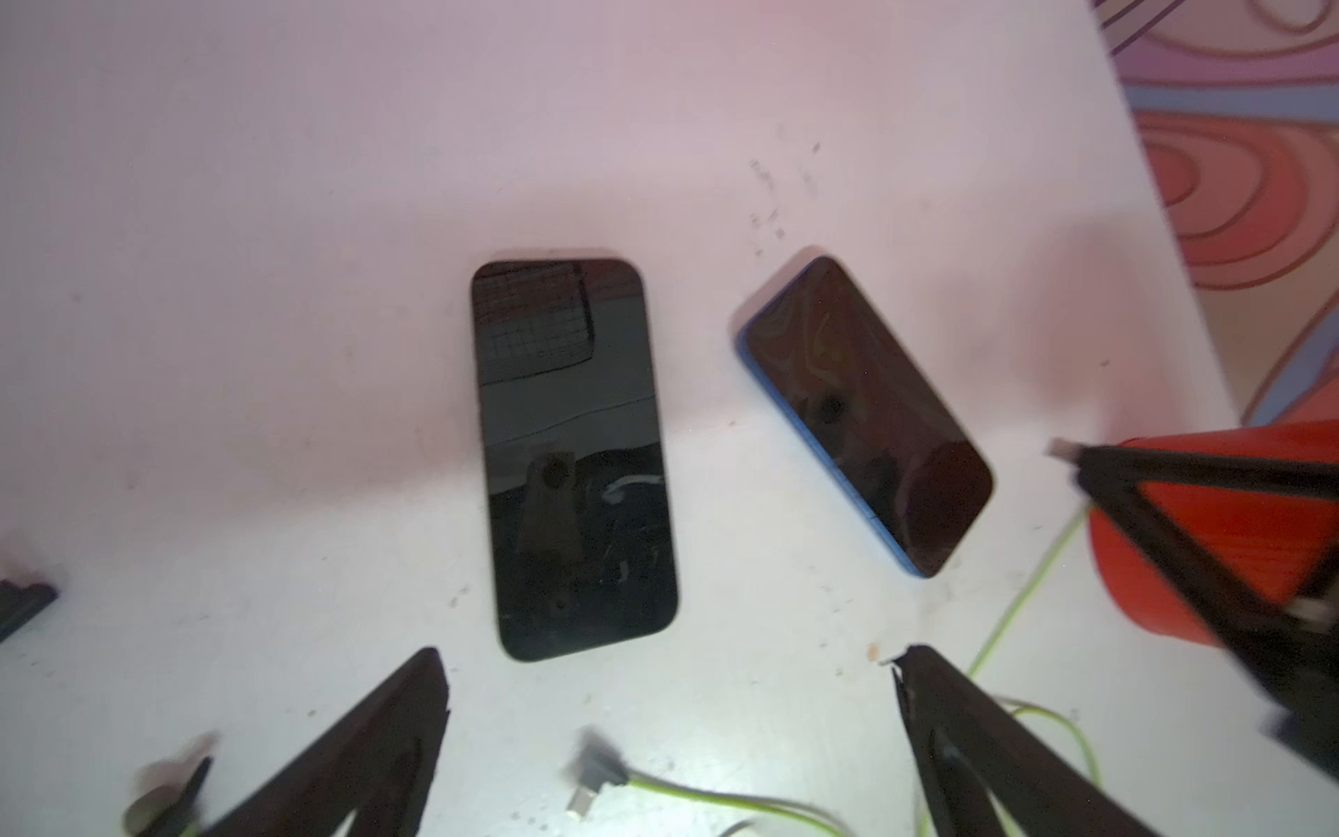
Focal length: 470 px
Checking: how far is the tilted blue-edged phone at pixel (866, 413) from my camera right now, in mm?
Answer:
231 mm
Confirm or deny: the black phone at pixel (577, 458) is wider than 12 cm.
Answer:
no
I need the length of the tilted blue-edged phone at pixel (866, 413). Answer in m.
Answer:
0.149 m
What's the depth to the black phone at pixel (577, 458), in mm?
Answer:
192 mm
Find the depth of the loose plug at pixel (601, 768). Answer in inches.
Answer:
7.1 in
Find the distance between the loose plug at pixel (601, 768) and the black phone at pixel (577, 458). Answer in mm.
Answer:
113 mm
